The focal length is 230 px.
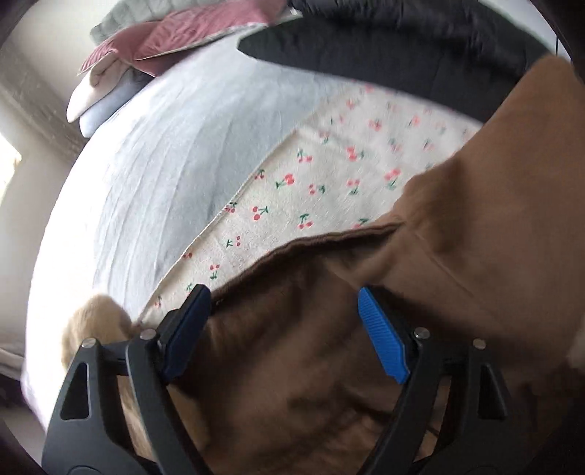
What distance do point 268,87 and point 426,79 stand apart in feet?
0.641

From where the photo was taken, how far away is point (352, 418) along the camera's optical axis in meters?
0.087

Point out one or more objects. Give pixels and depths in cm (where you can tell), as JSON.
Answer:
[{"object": "tan fur collar", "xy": [95, 325]}, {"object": "cherry-print sheet", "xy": [329, 183], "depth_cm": 16.2}]

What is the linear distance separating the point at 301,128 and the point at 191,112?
0.732 feet

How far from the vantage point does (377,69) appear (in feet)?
0.588

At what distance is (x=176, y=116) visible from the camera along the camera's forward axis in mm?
328

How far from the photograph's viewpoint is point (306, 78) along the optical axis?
9.22 inches

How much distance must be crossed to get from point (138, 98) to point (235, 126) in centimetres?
73.9

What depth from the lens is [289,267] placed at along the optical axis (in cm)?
13.9

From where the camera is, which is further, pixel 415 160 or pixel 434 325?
pixel 415 160

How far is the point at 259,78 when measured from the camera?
10.91 inches

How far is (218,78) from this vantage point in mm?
343

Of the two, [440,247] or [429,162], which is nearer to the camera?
[440,247]

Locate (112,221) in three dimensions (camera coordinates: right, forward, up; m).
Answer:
(-0.253, 0.259, 0.018)

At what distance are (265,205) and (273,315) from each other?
84mm

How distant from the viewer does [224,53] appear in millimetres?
431

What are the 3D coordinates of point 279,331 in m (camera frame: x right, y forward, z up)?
(-0.003, 0.125, -0.058)

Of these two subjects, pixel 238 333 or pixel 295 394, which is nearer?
pixel 295 394
